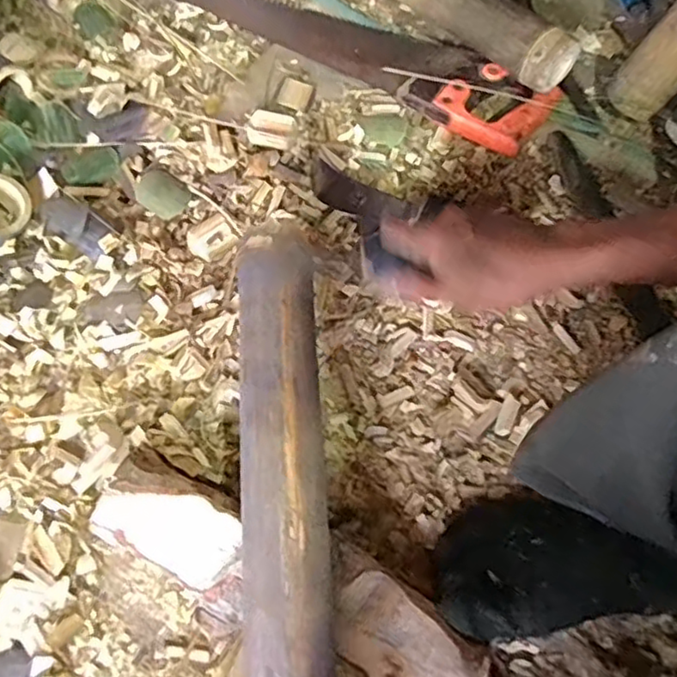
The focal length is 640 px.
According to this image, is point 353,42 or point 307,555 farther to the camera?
point 353,42

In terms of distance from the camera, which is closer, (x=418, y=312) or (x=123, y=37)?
(x=418, y=312)

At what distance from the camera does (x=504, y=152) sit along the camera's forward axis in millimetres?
678

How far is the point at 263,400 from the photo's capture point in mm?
497

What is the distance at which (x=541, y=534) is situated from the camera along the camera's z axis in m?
0.551

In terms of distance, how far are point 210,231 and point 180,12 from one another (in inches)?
11.90

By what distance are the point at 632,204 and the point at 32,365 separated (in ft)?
2.045

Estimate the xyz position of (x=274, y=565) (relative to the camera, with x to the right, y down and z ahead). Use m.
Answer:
(-0.046, 0.155, 0.469)

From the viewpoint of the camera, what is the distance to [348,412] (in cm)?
60.7

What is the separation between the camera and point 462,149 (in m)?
0.691

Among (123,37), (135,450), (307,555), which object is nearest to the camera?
(307,555)

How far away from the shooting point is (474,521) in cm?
55.3

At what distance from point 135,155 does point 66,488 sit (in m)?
0.338

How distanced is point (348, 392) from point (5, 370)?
0.319 m

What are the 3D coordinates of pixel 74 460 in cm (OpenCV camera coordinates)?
(-23.4, 10.4, 57.2)

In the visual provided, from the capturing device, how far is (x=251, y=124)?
0.673 meters

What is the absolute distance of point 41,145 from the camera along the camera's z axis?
651 millimetres

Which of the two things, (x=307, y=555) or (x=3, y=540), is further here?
(x=3, y=540)

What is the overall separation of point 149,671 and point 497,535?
29.9cm

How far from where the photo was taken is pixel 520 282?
19.16 inches

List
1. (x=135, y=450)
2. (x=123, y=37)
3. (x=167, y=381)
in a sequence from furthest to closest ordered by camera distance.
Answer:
(x=123, y=37) → (x=167, y=381) → (x=135, y=450)

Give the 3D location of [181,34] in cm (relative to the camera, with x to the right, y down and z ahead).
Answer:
(-18.7, -36.1, 72.0)

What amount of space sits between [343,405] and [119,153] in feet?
1.164
